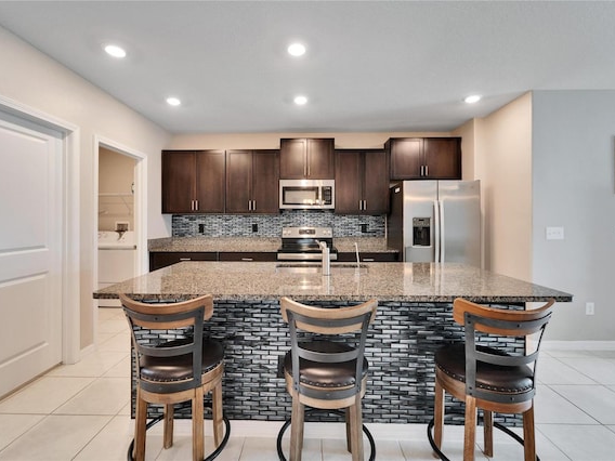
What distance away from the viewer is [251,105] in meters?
3.45

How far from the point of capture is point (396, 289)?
162cm

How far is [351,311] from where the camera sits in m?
1.31

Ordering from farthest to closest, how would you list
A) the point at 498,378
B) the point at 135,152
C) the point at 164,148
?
the point at 164,148 → the point at 135,152 → the point at 498,378

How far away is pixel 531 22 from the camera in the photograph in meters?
2.01

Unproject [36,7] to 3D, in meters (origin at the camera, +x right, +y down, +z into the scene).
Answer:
(-1.63, -1.35, 1.90)

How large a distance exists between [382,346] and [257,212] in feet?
9.64

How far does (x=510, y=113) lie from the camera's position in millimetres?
3378

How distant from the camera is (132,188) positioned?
177 inches

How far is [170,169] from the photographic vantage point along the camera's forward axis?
4.40 meters

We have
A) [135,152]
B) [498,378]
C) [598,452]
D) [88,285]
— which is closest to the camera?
[498,378]

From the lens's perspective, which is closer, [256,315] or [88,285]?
[256,315]

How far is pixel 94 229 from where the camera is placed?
9.63 feet

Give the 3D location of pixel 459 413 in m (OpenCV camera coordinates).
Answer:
(0.89, 1.08, 1.84)

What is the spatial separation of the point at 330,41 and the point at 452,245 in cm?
257

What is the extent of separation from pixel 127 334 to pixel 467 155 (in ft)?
15.1

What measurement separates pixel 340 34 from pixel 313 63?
431mm

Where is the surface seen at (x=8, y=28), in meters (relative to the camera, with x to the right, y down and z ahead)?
(-1.99, -1.34, 2.09)

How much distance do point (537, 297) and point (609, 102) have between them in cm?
286

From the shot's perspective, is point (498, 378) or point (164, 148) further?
point (164, 148)

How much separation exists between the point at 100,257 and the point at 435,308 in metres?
4.28

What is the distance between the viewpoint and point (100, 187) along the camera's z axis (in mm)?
4646

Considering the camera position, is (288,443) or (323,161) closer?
(288,443)
